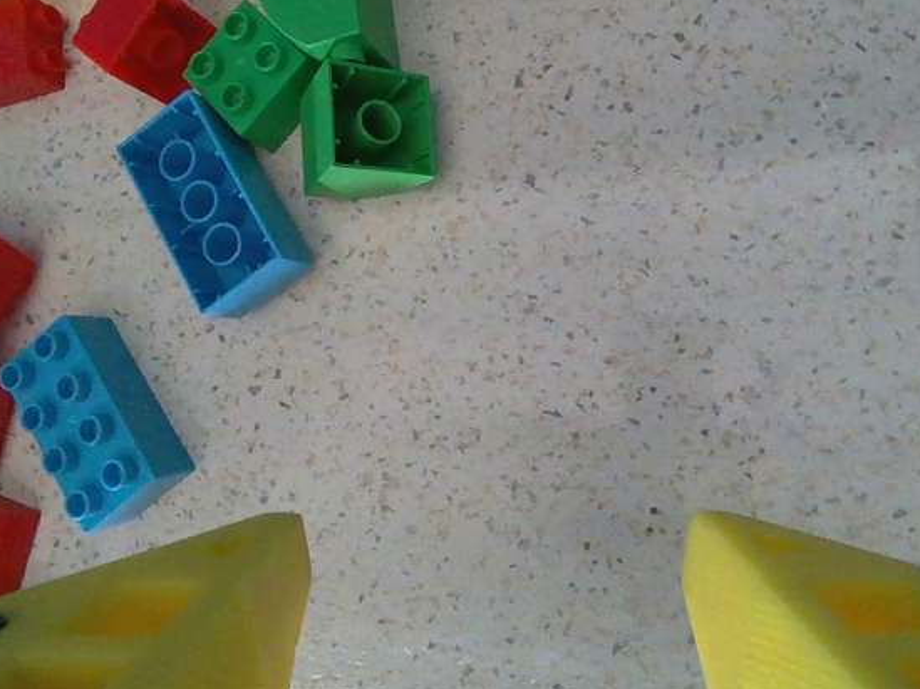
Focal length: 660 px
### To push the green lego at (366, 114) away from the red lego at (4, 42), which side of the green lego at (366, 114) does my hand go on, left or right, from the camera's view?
Left.

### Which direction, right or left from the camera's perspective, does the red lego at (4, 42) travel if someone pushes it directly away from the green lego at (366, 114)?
Left.

